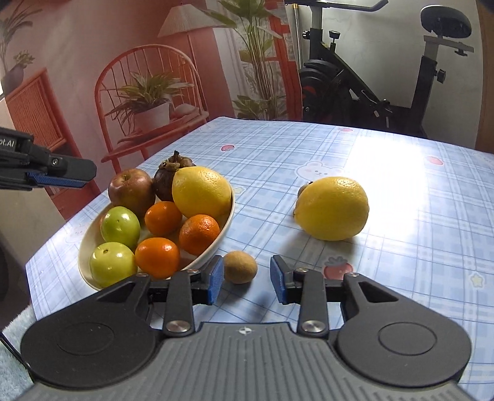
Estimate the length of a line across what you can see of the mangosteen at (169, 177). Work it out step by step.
Physical size ~ 5.2 cm
Edge pixels: (157, 196), (183, 156)
Apparent size = sqrt((183 - 157)**2 + (196 - 156)**2) = 48 px
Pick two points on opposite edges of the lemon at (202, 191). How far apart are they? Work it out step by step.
Physical size ~ 5.6 cm
Edge pixels: (172, 191), (233, 193)
Apparent size = sqrt((233 - 172)**2 + (193 - 191)**2) = 61 px
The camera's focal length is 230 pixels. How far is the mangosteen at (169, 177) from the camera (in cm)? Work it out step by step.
Depth = focal length * physical size / apparent size = 230 * 5.2 / 48 = 24.9 cm
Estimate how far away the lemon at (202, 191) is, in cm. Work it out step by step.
Depth = focal length * physical size / apparent size = 230 * 5.6 / 61 = 21.1 cm
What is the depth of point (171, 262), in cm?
17.0
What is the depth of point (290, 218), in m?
0.213
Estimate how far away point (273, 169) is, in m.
0.290
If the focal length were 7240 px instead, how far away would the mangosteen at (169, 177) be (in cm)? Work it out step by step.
Depth = focal length * physical size / apparent size = 7240 * 5.2 / 48 = 784.3 cm
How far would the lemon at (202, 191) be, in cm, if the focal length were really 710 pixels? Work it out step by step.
Depth = focal length * physical size / apparent size = 710 * 5.6 / 61 = 65.2 cm
